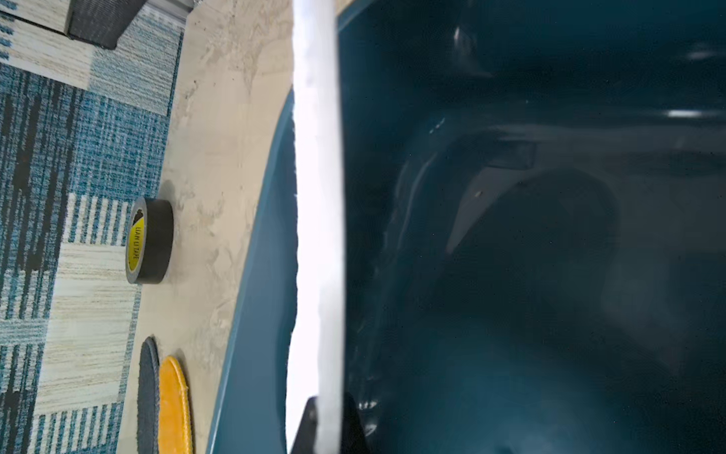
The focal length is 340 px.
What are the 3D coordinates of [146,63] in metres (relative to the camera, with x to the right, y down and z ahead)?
(-0.343, -0.242, 0.497)

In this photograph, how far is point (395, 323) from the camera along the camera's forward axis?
0.516 ft

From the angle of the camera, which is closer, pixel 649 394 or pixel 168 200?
pixel 649 394

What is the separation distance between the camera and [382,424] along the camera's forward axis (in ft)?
0.513

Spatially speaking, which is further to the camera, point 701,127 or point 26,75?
point 26,75

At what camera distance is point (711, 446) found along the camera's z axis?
0.091 meters

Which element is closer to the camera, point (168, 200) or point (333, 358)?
point (333, 358)

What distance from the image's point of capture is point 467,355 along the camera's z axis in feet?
0.437

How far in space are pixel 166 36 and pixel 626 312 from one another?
64.4 cm

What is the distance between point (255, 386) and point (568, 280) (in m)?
0.117

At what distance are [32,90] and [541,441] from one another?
62.6 centimetres

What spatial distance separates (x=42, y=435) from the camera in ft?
1.554

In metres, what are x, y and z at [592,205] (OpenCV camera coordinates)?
(0.069, -0.006, 0.111)

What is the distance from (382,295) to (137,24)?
57.3cm

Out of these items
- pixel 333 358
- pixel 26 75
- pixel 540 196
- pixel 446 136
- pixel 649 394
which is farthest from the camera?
pixel 26 75

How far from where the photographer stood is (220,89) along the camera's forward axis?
13.33 inches

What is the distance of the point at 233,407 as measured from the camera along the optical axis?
0.130 m

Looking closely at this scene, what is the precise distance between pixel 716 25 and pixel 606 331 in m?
0.073

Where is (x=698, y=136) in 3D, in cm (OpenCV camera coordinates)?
(8.4, -2.2, 9.5)

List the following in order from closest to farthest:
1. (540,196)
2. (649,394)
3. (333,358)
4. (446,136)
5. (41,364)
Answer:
1. (333,358)
2. (649,394)
3. (540,196)
4. (446,136)
5. (41,364)

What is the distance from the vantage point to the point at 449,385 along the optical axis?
137 mm

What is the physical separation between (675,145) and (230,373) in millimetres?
156

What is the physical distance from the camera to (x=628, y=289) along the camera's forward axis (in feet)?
0.340
